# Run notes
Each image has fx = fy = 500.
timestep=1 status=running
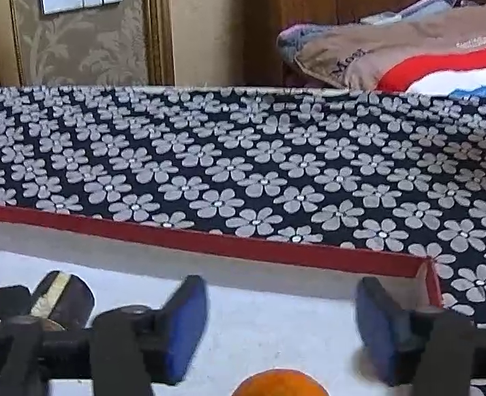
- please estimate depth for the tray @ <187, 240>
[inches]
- Around 11.4 in.
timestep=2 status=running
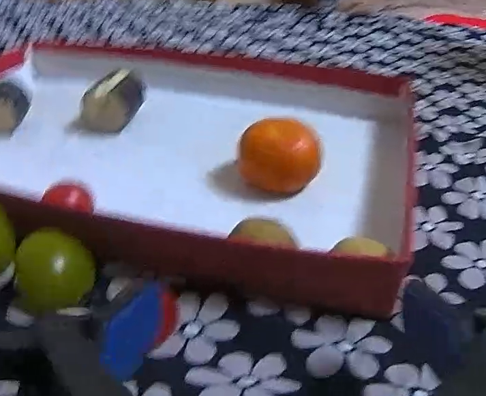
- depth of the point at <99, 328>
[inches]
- Around 3.7 in.
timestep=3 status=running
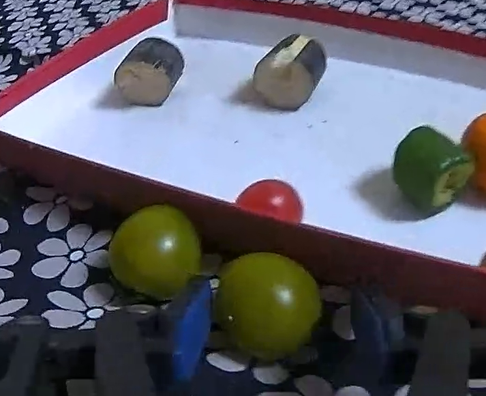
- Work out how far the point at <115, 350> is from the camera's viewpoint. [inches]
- Around 3.2 in.
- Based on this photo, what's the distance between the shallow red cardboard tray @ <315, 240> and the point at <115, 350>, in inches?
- Around 3.9 in.
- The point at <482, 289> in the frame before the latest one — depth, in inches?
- Around 8.3 in.
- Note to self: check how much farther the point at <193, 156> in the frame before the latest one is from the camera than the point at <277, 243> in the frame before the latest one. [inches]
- Around 3.9 in.
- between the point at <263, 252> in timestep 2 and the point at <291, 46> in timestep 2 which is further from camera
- The point at <291, 46> in timestep 2.
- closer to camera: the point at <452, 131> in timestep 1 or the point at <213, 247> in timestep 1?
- The point at <213, 247> in timestep 1.
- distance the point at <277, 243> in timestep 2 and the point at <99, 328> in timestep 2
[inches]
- Around 4.8 in.
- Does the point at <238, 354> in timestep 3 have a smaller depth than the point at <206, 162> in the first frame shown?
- Yes.
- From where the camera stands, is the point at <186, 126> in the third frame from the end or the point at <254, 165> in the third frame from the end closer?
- The point at <254, 165> in the third frame from the end.
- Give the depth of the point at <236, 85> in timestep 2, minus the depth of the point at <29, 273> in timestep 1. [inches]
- 2.4 in.
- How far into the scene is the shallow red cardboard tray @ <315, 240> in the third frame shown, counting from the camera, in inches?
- Around 6.7 in.
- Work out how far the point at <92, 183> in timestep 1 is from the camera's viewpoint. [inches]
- Around 16.3 in.
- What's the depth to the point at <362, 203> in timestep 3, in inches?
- Around 8.7 in.
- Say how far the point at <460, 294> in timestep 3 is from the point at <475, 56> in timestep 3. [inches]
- Around 7.6 in.
